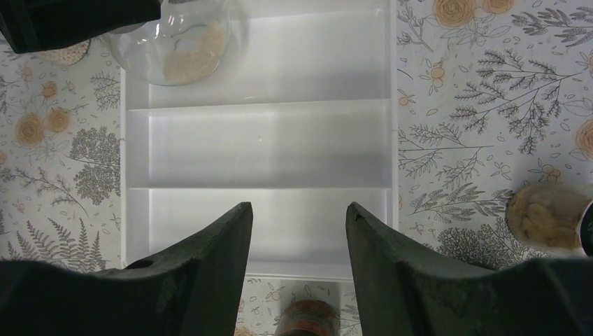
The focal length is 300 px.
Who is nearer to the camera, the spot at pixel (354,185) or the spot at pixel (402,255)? the spot at pixel (402,255)
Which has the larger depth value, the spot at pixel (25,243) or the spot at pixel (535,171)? the spot at pixel (25,243)
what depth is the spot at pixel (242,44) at about 12.7 inches
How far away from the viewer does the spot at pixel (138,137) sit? about 12.6 inches
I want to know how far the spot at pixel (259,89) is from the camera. about 12.6 inches
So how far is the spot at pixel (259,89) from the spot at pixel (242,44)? about 2.1 inches
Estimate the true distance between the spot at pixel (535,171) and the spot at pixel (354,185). about 6.7 inches
